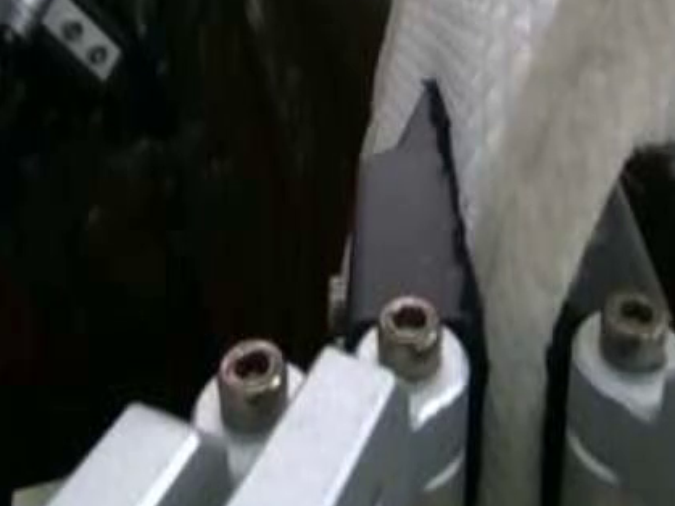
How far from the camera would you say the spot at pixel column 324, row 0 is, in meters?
0.270 m
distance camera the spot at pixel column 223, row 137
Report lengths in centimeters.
28.1 cm
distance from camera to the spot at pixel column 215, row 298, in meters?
0.295 m
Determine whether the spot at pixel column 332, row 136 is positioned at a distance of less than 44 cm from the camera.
yes
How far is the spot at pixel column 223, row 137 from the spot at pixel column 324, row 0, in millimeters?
51 mm
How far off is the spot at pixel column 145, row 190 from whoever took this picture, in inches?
11.0 in
